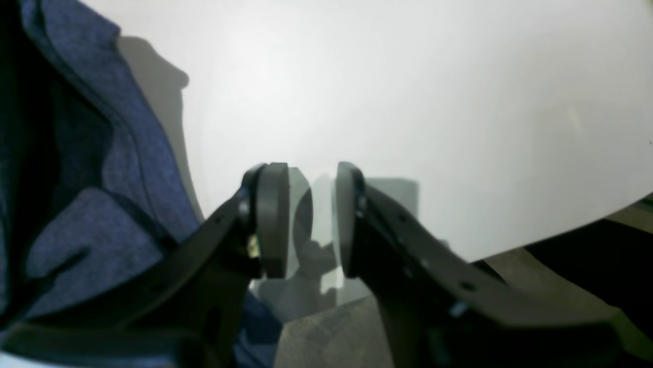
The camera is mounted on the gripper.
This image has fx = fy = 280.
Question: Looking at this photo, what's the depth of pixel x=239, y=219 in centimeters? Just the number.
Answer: 8.5

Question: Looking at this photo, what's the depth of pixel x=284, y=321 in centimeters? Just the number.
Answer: 14.6

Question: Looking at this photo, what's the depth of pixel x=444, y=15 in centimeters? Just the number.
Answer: 12.6

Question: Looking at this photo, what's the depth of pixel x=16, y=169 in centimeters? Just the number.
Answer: 9.4

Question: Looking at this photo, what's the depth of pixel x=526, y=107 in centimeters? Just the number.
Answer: 13.6

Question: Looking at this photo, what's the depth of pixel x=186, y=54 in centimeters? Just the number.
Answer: 12.1

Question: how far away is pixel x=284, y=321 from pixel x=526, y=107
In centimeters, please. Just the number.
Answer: 16.3

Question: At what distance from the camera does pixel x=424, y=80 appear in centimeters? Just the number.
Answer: 13.0

